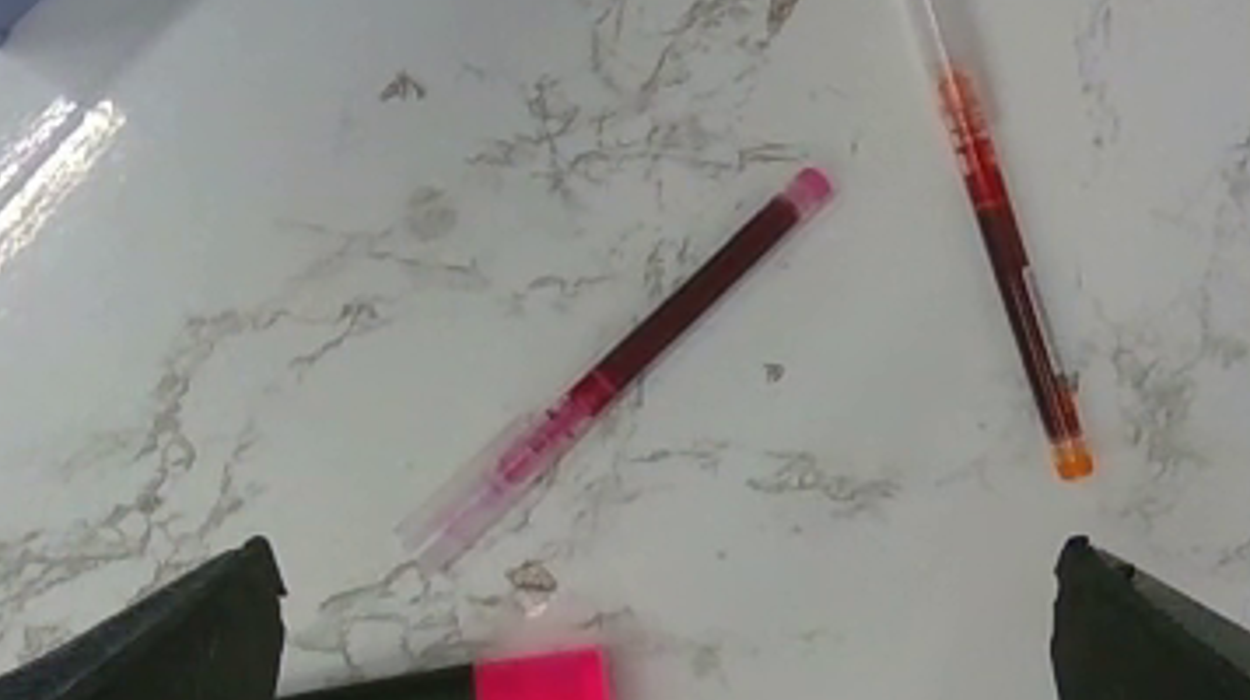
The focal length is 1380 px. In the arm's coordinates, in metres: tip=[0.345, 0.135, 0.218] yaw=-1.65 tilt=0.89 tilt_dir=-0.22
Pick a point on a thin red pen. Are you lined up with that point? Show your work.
Thin red pen: pixel (617, 369)
Where the gripper would land if lowered straight down: (541, 488)
Offset right in the picture ≈ 0.019 m
Offset up in the picture ≈ 0.030 m
Picture right, in the arm's axes = (cos(yaw), sin(yaw)) = (cos(-1.65), sin(-1.65)) = (-0.079, -0.997)
Picture up, in the arm's axes = (-sin(yaw), cos(yaw)) = (0.997, -0.079)
Move = offset right * picture right + offset up * picture up = 0.019 * (-0.079, -0.997) + 0.030 * (0.997, -0.079) = (0.028, -0.021) m
Target = tip + move = (0.345, 0.135) + (0.028, -0.021) = (0.373, 0.114) m
Length of the move = sqrt(0.028^2 + (-0.021)^2) = 0.035 m
Lined up (within 0.02 m)? 0.035 >= 0.02, so no
